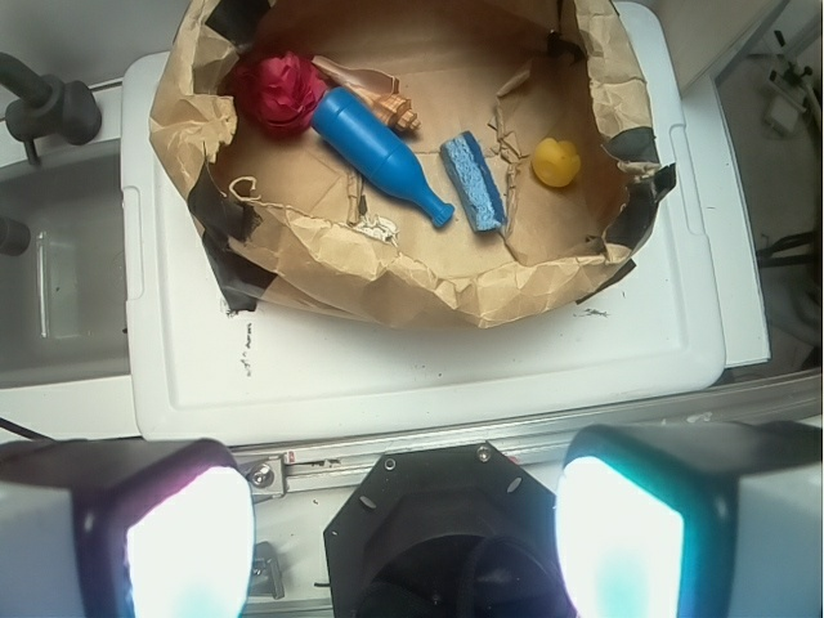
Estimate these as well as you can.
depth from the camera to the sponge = 27.3cm
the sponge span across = 2.4cm
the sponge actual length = 6.7cm
